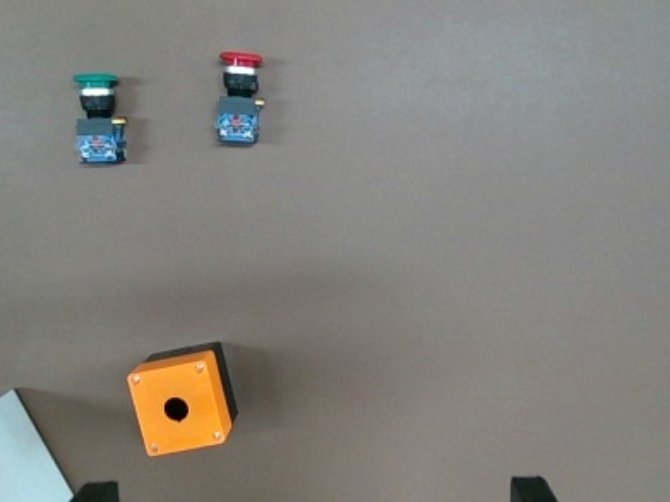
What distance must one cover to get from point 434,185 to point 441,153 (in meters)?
0.030

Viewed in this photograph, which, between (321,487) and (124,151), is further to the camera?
(321,487)

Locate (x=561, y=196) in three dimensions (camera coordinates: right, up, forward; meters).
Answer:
(0.209, 0.051, 0.603)

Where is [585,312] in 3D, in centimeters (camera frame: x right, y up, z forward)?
(23.7, -5.8, 61.8)

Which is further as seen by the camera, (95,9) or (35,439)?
(35,439)

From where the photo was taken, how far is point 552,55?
0.585 meters

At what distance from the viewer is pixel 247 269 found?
63.0 cm

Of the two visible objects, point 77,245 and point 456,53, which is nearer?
point 456,53

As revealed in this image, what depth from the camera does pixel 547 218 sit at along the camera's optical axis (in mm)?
607

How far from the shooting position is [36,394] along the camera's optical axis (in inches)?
25.90

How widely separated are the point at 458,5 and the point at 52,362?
508mm

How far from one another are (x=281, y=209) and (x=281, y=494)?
283mm

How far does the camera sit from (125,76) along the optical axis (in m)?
0.609

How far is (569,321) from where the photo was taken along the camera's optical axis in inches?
24.42

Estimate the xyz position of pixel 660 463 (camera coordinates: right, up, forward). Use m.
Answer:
(0.320, -0.209, 0.636)

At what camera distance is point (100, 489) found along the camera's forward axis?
14.6cm

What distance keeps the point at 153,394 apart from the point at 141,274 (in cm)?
11.7

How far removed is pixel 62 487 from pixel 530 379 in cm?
46.8

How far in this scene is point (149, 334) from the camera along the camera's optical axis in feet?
2.111

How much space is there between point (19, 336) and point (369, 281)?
0.342 meters

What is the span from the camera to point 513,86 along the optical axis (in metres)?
0.591
